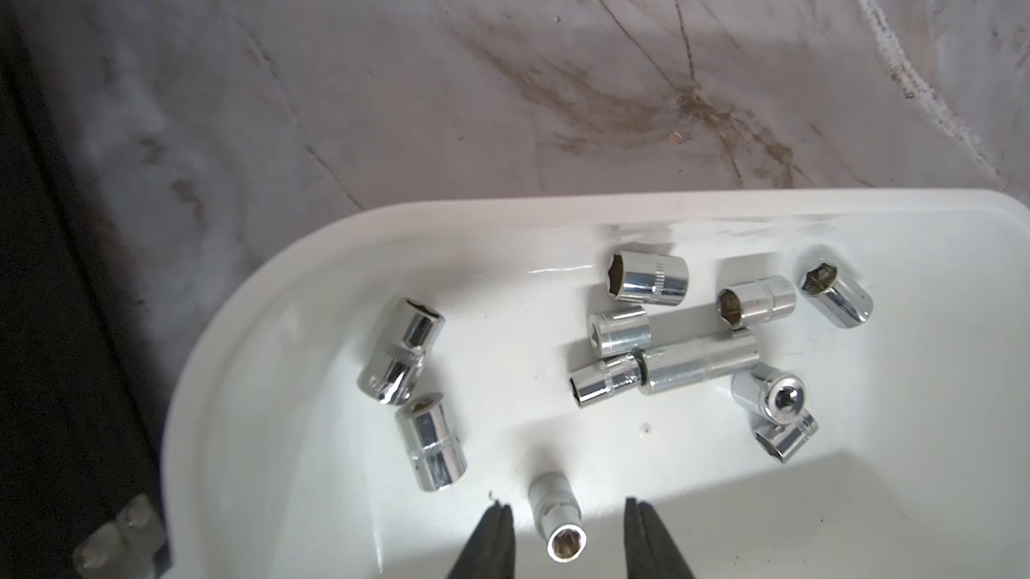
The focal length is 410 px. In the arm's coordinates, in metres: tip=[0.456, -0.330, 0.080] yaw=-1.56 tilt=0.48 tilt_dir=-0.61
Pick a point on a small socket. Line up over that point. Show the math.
Small socket: at (559, 520)
Where the gripper would land: (528, 429)
Offset right in the image ≈ 0.006 m
Offset up in the image ≈ -0.022 m
Image right, in the arm's axes = (cos(yaw), sin(yaw)) = (cos(-1.56), sin(-1.56)) = (0.011, -1.000)
Image up, in the arm's axes = (-sin(yaw), cos(yaw)) = (1.000, 0.011)
Move = offset right × image right + offset up × image up = 0.006 × (0.011, -1.000) + (-0.022) × (1.000, 0.011) = (-0.022, -0.006) m
Target = tip + move = (0.456, -0.330) + (-0.022, -0.006) = (0.434, -0.336) m
Length of the move = √((-0.022)² + (-0.006)²) = 0.023 m
Already lined up (within 0.02 m)? 0.023 ≥ 0.02, so no
